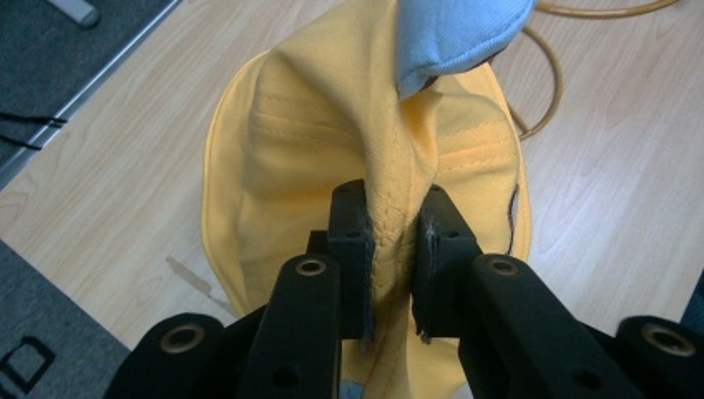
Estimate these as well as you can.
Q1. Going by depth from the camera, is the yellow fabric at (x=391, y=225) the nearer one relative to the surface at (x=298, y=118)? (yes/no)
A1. yes

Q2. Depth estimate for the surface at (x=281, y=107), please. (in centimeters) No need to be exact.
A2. The surface at (x=281, y=107) sits about 12 centimeters away.

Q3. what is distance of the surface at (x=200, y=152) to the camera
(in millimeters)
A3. Looks like 371 millimeters.

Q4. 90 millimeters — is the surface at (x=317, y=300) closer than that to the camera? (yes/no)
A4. yes

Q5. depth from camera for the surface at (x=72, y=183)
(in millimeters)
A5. Approximately 369 millimeters.

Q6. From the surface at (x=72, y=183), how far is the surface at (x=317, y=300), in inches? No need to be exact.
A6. About 16 inches.

